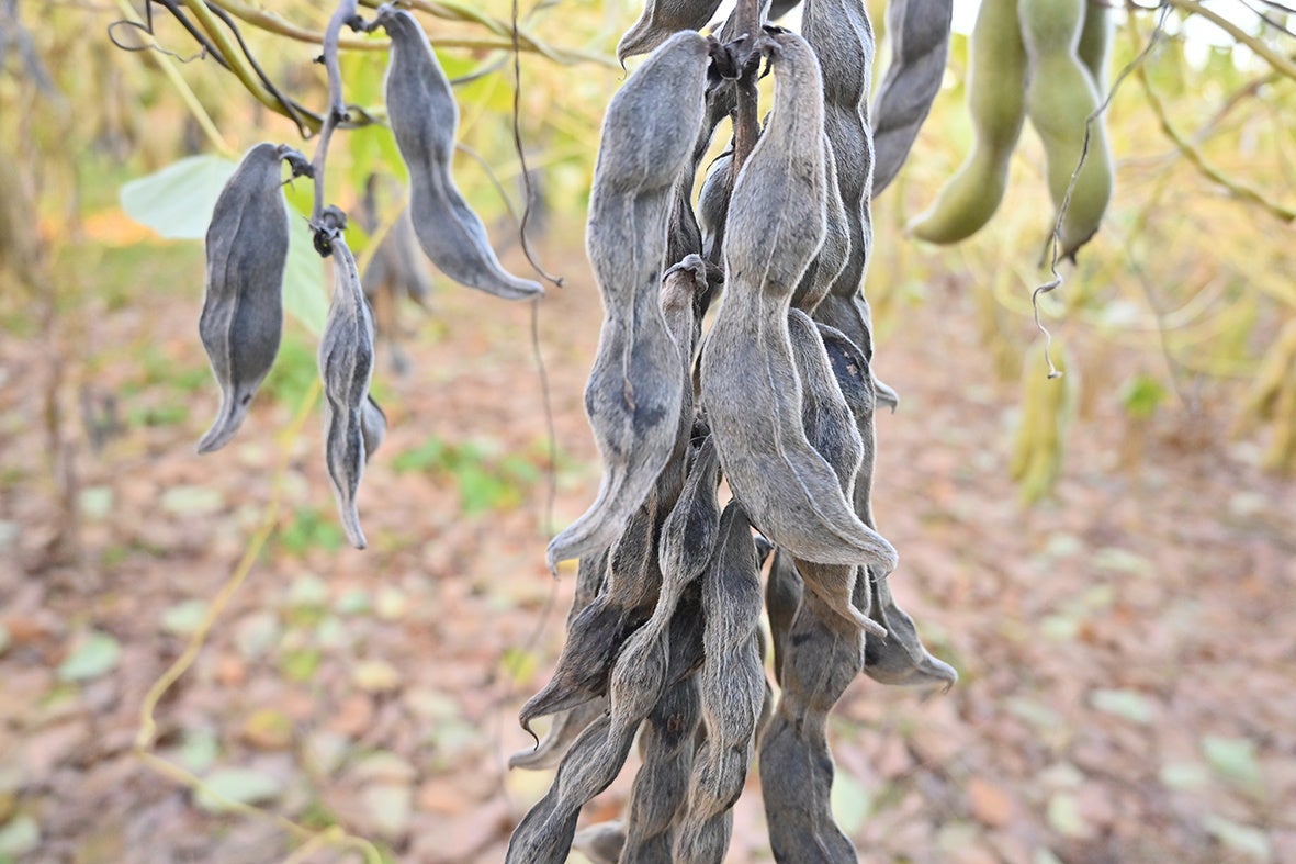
Find the distance between the green leaf at (191, 215) and the camera.

12.3 inches

Which is farther from the spot the photo was taken from, the gray fuzzy pod at (764, 336) or the spot at pixel (1003, 94)?

The spot at pixel (1003, 94)

Checking: how far is the spot at pixel (632, 441) from my camera right now?

7.5 inches

How far is the spot at pixel (841, 526) from me, looking through this camera?

7.7 inches

From the camera, how far is the spot at pixel (255, 178)?

9.3 inches

How far would I have to move to get from the green leaf at (191, 215) to the spot at pixel (255, 178) in a straight line?

3.5 inches

